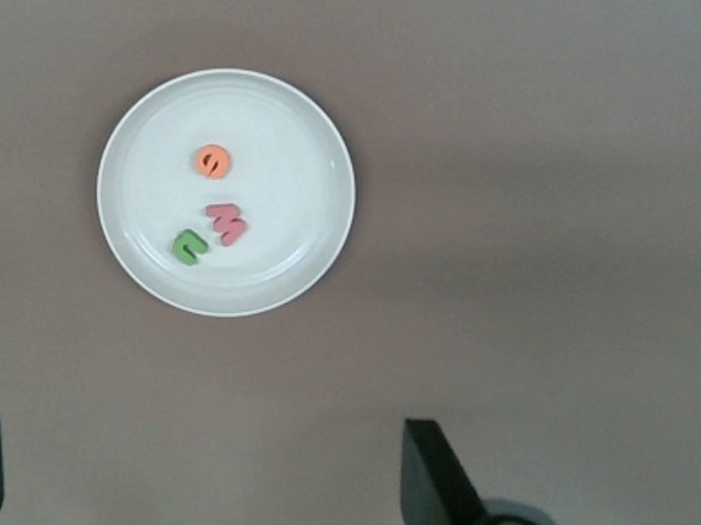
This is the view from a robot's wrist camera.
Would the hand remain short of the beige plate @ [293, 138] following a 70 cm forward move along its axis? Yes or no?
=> no
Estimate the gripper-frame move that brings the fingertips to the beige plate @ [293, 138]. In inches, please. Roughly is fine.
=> 2 in to the right, 2 in up, 15 in forward.
